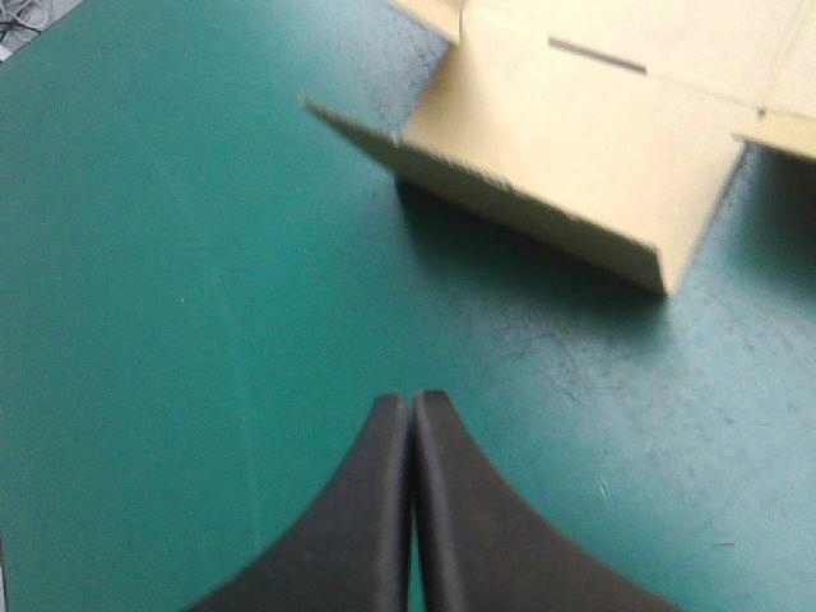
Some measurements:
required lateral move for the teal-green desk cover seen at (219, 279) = left
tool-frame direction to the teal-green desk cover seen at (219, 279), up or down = down
